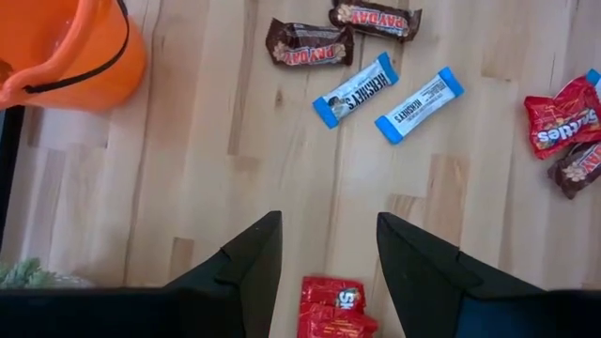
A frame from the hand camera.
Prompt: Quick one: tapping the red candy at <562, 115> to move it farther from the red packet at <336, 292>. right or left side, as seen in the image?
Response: left

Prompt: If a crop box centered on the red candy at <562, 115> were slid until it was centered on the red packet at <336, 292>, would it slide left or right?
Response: left

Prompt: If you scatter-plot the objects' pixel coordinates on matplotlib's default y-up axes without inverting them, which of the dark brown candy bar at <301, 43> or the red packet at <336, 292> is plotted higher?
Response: the red packet

